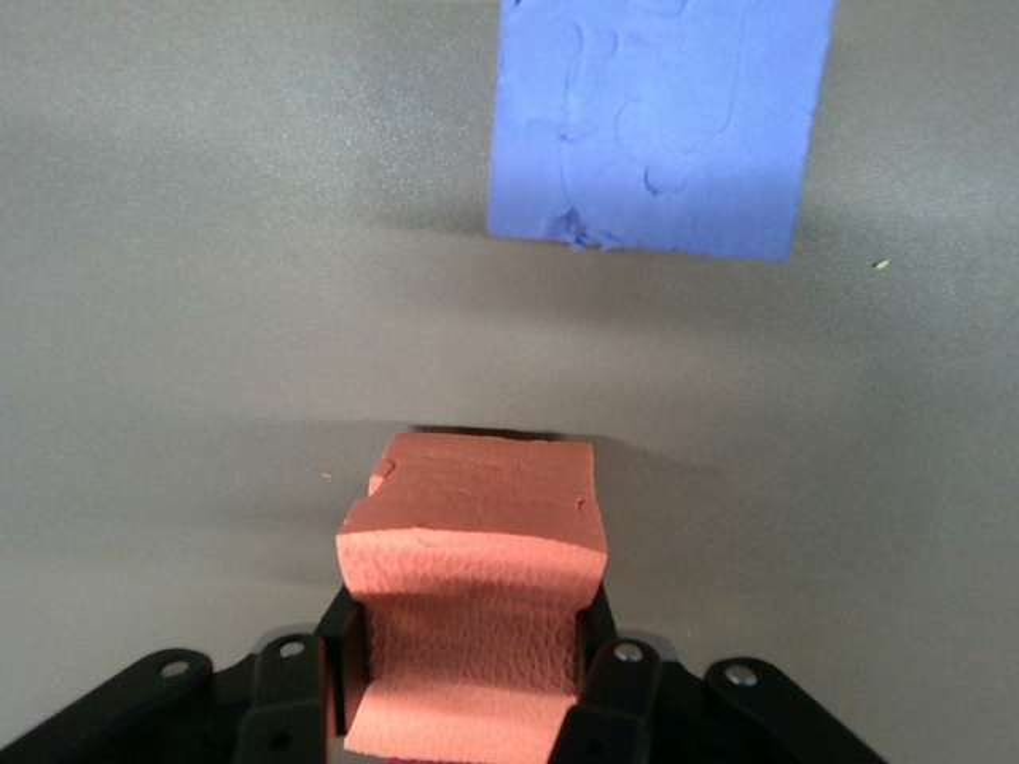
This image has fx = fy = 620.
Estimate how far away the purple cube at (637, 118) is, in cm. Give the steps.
True span ≈ 6.0 cm
Opposite edges: (496, 108), (809, 131)
Span in the image = √((809 − 496)² + (131 − 108)²) = 314 px
Distance = focal length × true span / span in the image = 620 × 6.0 / 314 = 11.8 cm
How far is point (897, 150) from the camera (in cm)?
17.1
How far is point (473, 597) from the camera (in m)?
0.136
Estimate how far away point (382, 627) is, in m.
0.139
